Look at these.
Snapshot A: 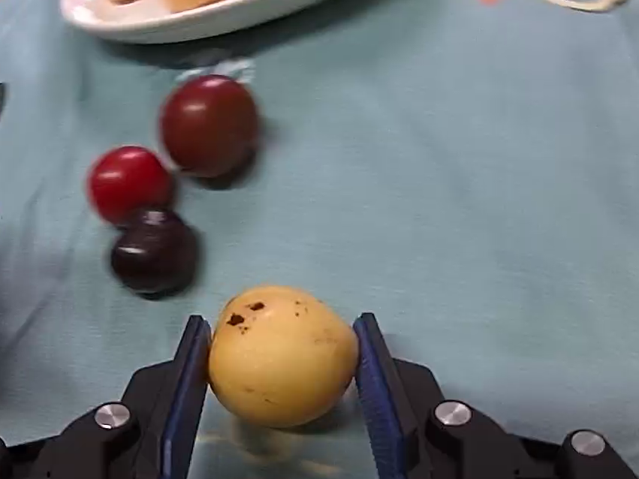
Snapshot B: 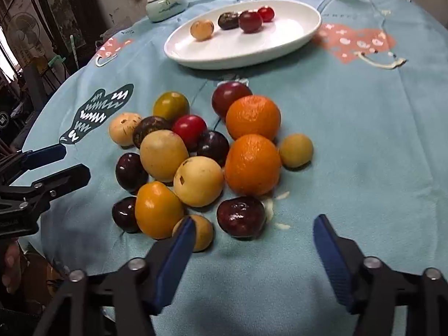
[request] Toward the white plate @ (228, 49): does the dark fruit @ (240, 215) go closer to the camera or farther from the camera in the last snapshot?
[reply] farther
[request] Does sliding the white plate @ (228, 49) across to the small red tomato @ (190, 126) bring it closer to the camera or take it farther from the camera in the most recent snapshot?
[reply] closer
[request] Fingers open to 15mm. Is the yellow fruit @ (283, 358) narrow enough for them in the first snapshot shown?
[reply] No.
